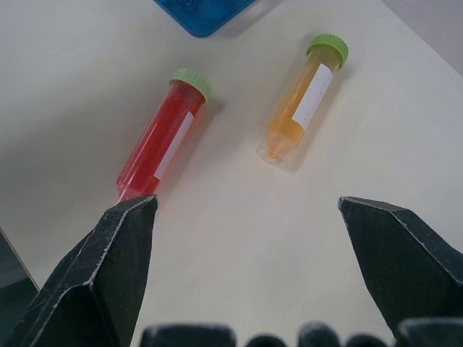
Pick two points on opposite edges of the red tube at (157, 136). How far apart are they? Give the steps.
Physical span ≈ 2.8 cm
Opposite edges: (146, 130), (178, 148)
Span in the image = sqrt((178 - 146)^2 + (148 - 130)^2) = 37 px
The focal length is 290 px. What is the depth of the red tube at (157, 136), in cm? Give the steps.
Distance from the camera = focal length * physical span / span in the image = 290 * 2.8 / 37 = 21.9 cm
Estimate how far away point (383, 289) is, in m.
0.077
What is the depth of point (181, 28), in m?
0.272
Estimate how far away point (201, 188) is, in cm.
23.5
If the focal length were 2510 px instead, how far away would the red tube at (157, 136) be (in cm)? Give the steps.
Distance from the camera = focal length * physical span / span in the image = 2510 * 2.8 / 37 = 189.9 cm
